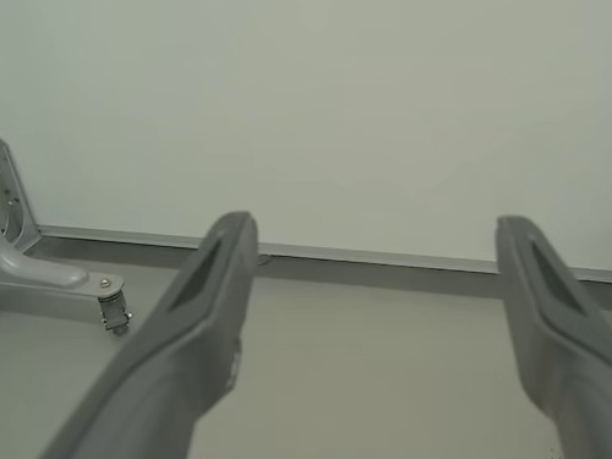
Query: What's the depth to point x=141, y=277?
[1] 1004 millimetres
[2] 2046 millimetres
Result: 1
Query: Farther one, point x=194, y=213 or point x=563, y=154?
[1] point x=194, y=213
[2] point x=563, y=154
Result: 1
Query: How far into the scene is point x=383, y=230, counting from the camera?
[1] 4097 millimetres
[2] 849 millimetres
[3] 1865 millimetres
[4] 9003 millimetres
Result: 2
Query: what is distance between point x=141, y=277 and point x=535, y=99
[1] 1444 millimetres
[2] 665 millimetres
Result: 2
Query: What is the distance between point x=408, y=437 and point x=383, y=230, measured point to point?
[1] 140 millimetres
[2] 280 millimetres
Result: 2
Query: Please report the distance between the lens and point x=408, y=437.
[1] 1241 millimetres
[2] 696 millimetres
Result: 2
Query: How far from the camera would you say point x=492, y=64 is?
[1] 368 millimetres
[2] 684 millimetres
Result: 2
Query: How far from the camera would you say point x=535, y=99 is?
[1] 691 millimetres
[2] 263 millimetres
[3] 426 millimetres
[4] 162 millimetres
Result: 1
